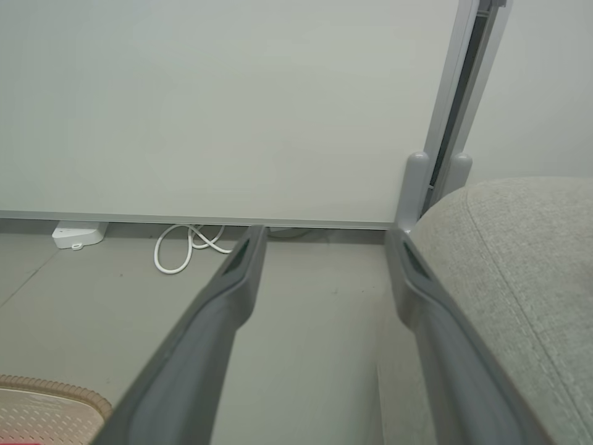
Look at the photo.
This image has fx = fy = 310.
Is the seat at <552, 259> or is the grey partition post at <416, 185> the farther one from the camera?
the grey partition post
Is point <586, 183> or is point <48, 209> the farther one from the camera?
point <48, 209>
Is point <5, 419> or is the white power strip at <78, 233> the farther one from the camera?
the white power strip at <78, 233>
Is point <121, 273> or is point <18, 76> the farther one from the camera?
point <121, 273>
